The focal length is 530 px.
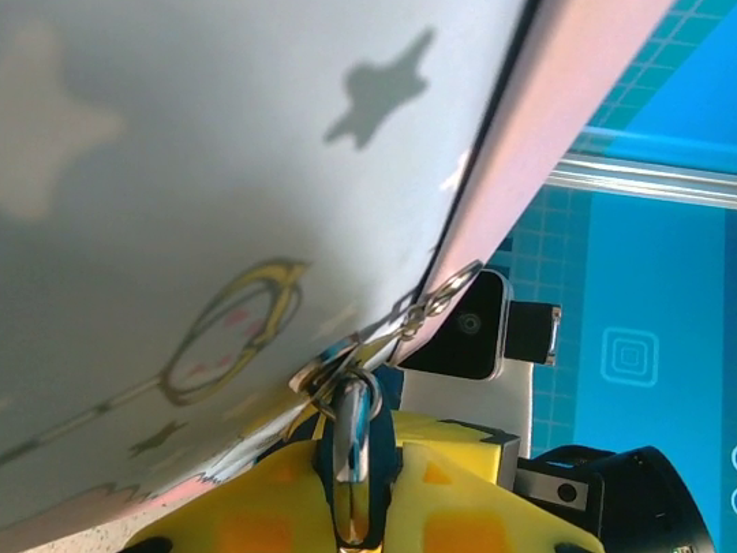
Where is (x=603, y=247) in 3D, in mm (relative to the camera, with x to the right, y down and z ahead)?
(337, -41, 767)

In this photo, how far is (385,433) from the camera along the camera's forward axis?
3.44 inches

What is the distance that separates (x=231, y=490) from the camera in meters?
0.07

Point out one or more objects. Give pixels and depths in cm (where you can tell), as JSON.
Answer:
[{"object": "pale blue tin", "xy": [122, 163]}, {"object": "padlock", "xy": [354, 429], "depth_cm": 8.0}]

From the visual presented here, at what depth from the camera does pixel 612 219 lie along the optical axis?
776 mm

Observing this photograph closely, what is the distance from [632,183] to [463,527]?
80.7 centimetres

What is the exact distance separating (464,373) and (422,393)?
0.058 ft

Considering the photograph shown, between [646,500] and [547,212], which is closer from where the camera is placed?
[646,500]

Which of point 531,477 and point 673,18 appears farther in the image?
point 673,18

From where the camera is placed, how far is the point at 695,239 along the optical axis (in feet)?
2.51

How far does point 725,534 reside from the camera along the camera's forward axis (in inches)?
26.44

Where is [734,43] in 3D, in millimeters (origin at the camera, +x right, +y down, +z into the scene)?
(361, -230, 532)

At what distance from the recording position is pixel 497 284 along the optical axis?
0.656 ft

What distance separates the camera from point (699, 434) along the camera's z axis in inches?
27.67

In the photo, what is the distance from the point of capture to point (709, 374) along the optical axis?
2.367 ft

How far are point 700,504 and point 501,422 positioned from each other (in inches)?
26.18

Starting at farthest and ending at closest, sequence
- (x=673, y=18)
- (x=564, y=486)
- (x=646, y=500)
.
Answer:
(x=673, y=18) > (x=646, y=500) > (x=564, y=486)

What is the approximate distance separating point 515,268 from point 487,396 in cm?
59.4
